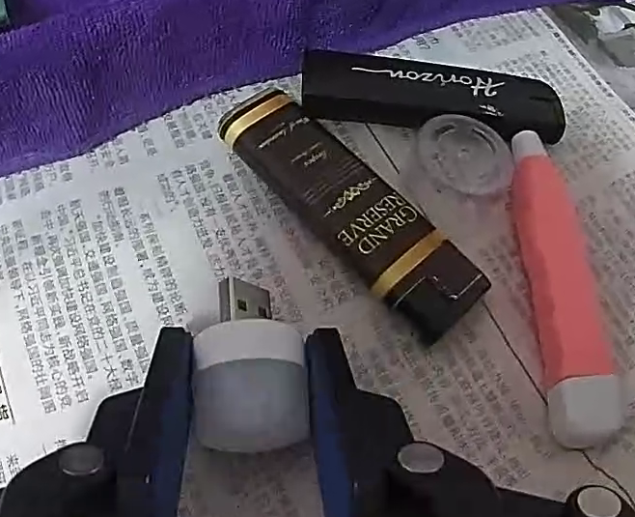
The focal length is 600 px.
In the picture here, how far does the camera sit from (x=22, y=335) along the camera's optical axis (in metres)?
0.124

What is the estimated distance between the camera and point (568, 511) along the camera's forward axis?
0.071m

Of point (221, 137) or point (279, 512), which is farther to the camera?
point (221, 137)

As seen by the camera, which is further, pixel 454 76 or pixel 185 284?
pixel 454 76

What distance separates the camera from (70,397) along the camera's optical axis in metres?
0.119

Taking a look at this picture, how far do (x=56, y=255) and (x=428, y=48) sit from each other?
5.19 inches

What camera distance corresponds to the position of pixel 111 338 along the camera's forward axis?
0.127m

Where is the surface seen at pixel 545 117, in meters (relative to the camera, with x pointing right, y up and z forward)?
(0.068, 0.040, 0.163)

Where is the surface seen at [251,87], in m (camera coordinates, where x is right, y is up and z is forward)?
(-0.019, 0.049, 0.166)

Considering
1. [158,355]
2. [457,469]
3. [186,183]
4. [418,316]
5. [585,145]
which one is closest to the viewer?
[457,469]

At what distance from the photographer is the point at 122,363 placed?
4.92 inches

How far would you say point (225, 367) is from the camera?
107mm

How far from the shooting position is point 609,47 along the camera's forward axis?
0.662 feet

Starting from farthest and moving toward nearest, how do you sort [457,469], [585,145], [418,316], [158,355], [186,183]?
[585,145] → [186,183] → [418,316] → [158,355] → [457,469]

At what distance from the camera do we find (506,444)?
124mm

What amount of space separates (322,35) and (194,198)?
61 millimetres

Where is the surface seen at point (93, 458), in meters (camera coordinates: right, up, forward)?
(-0.031, -0.029, 0.077)

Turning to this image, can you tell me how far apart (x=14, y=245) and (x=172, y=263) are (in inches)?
1.61

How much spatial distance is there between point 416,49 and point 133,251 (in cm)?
11.1

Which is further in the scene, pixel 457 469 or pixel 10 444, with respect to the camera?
pixel 10 444

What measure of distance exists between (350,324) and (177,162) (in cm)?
6.2

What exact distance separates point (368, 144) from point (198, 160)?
47mm

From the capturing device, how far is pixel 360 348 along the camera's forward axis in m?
0.133
